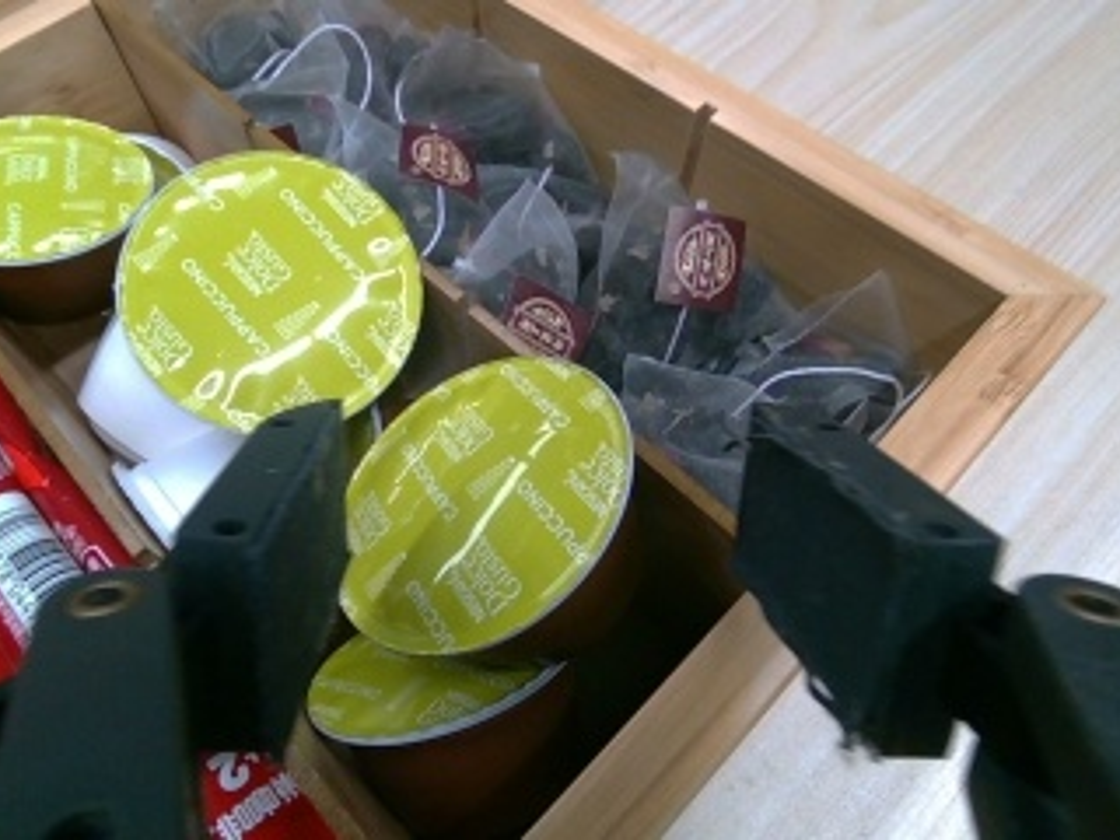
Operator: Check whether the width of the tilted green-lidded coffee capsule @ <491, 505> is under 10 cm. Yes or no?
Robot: yes
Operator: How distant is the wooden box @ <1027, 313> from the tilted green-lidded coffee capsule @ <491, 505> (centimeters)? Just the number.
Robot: 10
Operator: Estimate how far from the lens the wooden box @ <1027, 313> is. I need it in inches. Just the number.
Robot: 5
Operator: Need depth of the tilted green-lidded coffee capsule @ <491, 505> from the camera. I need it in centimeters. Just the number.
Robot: 11
